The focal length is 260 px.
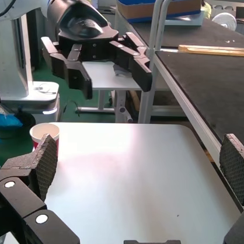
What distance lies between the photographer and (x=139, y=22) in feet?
5.749

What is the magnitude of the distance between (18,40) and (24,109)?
1.854 ft

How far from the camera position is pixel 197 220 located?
641 mm

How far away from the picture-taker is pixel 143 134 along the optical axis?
95.2 centimetres

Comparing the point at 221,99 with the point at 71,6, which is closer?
the point at 71,6

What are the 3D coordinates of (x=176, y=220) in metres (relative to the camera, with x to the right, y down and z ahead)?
(0.139, 0.249, 0.639)

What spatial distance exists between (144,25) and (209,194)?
4.157 ft

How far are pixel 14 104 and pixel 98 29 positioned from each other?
199.5 centimetres

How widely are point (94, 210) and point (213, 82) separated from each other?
0.557 meters

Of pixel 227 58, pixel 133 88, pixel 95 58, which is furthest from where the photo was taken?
pixel 133 88

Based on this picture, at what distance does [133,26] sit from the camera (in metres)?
1.623

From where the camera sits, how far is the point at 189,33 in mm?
1515

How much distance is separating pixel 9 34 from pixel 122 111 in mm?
1084

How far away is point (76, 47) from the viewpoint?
12.25 inches

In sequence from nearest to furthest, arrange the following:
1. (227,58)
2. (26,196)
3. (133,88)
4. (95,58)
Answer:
(26,196)
(95,58)
(227,58)
(133,88)

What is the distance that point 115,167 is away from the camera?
79.8cm

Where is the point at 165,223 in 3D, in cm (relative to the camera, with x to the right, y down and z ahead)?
(11.0, 25.3, 62.9)

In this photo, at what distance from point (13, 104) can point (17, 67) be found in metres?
0.311

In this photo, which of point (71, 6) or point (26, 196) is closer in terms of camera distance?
point (26, 196)

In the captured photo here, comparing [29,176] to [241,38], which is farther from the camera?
[241,38]

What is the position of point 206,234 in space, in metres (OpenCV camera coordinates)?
(0.204, 0.271, 0.607)

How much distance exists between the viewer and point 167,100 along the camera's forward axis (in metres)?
1.353

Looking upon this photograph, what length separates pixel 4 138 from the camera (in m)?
2.116
